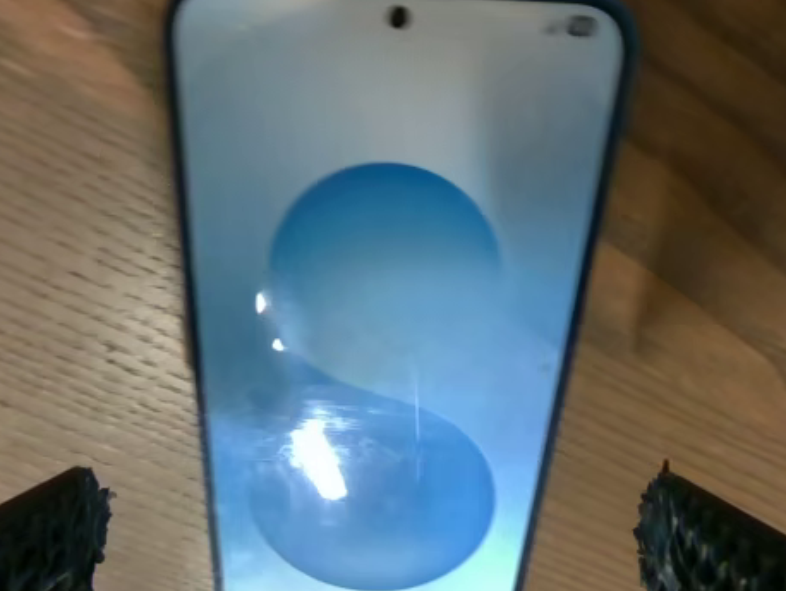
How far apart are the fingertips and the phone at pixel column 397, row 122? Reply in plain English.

The distance from the fingertips to the phone at pixel column 397, row 122 is 6.4 centimetres.

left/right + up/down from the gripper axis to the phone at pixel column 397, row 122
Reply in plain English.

The in-plane displacement from the gripper axis to the phone at pixel column 397, row 122 amounts to 0.4 centimetres to the right and 5.9 centimetres up.

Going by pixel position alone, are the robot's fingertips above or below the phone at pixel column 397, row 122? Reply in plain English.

In the picture, the robot's fingertips are below the phone at pixel column 397, row 122.

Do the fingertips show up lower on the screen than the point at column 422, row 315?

Yes.

